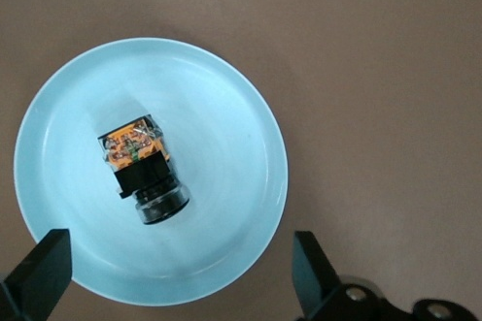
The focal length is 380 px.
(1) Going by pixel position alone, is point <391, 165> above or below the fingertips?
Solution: Above.
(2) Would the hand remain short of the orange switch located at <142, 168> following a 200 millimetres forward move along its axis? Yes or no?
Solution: No.
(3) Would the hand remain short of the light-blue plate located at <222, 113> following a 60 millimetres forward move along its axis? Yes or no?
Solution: Yes.
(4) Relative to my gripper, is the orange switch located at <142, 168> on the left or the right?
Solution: Left.
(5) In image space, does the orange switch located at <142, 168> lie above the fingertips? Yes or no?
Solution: Yes.
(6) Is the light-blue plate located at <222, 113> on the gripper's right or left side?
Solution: Right.
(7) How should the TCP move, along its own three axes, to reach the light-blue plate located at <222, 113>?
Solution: Right by 22 millimetres; up by 50 millimetres; forward by 105 millimetres.
